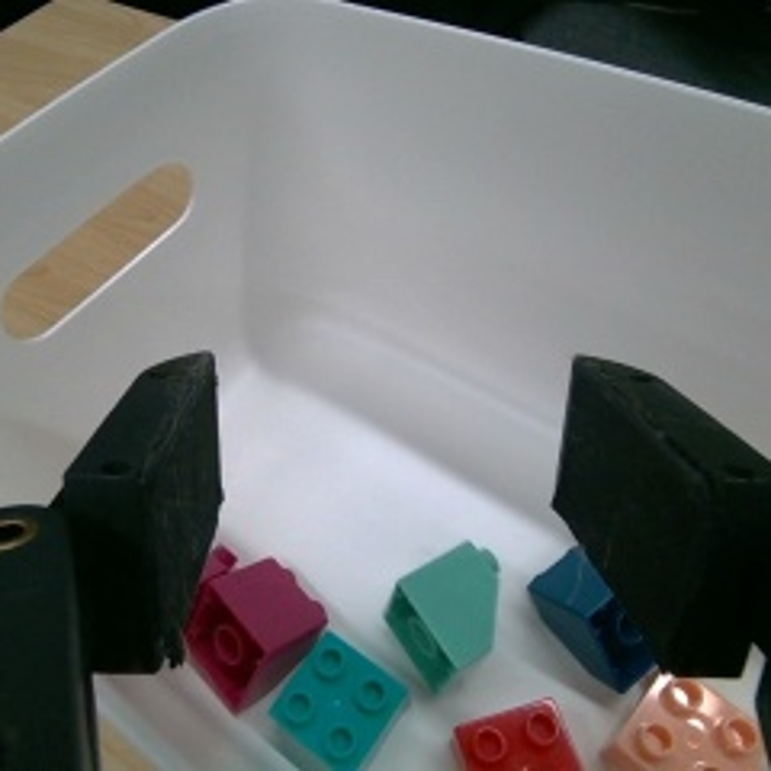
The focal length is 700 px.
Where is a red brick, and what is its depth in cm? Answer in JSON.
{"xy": [522, 740], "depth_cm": 19.8}
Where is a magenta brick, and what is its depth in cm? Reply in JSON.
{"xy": [255, 624], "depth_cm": 21.9}
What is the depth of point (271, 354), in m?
0.32
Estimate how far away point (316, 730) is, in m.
0.20
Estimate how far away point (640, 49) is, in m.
1.56
